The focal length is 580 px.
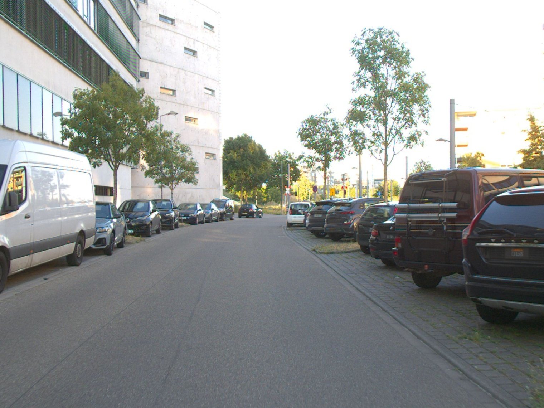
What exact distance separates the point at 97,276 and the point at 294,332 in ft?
20.2

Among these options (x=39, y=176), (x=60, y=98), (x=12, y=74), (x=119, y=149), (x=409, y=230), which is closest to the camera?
(x=409, y=230)

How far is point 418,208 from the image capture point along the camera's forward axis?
9297mm

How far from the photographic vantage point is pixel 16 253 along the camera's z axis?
981cm

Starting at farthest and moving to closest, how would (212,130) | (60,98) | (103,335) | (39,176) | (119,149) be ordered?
(212,130)
(60,98)
(119,149)
(39,176)
(103,335)

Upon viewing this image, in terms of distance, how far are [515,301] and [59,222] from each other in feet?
29.6

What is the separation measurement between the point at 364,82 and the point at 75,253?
11290 millimetres

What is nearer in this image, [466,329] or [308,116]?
[466,329]

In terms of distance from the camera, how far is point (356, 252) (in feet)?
56.3

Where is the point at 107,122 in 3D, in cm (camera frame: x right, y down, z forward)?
(-579, -274, 2021)

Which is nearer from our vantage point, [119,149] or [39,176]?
[39,176]

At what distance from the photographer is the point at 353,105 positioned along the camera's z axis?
2032 cm

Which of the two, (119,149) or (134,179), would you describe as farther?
(134,179)

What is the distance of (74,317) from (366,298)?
4585 mm

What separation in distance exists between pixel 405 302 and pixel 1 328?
5.67 metres

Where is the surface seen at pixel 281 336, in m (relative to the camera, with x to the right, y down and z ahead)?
(0.11, 1.47, 6.71)

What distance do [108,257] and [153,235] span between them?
9531 mm

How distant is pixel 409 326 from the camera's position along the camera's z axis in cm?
733

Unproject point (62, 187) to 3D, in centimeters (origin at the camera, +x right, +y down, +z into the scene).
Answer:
(-447, -34, 1227)

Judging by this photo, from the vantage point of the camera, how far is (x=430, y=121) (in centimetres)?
2030

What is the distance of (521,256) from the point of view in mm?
6254

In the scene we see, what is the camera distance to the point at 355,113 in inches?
801

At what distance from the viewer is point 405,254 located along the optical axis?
9765mm
